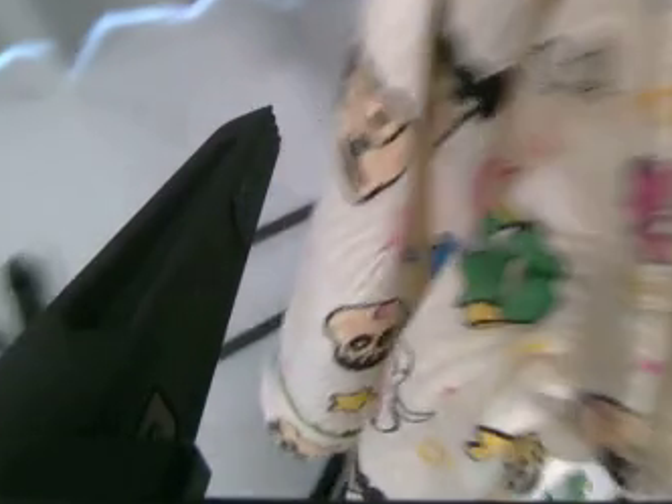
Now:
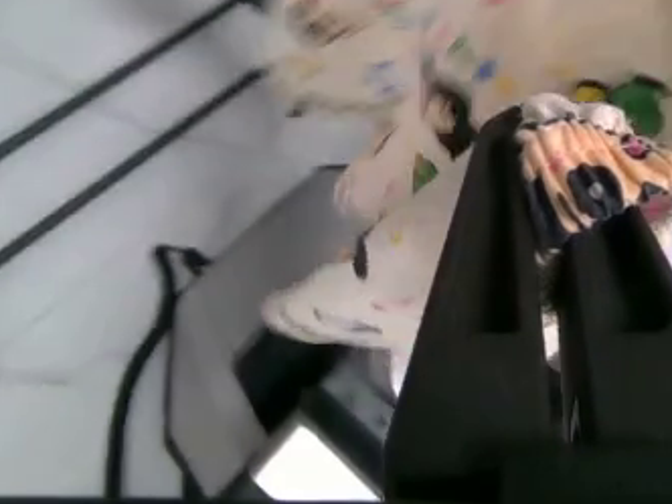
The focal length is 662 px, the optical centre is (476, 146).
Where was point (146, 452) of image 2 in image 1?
out of view
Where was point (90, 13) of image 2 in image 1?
[323, 134]
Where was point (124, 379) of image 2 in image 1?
out of view
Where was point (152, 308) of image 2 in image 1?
[311, 478]
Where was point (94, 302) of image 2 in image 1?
[251, 453]
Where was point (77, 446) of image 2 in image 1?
out of view
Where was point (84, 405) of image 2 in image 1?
out of view
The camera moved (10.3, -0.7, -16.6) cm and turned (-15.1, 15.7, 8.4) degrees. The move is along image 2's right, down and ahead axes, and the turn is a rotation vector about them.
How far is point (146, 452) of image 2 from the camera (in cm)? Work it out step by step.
Match in image 1: out of view, so can't triangulate
Depth by eye ≈ 90.2 cm
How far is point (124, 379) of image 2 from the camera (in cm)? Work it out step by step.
Match in image 1: out of view, so can't triangulate
Depth by eye ≈ 93.1 cm
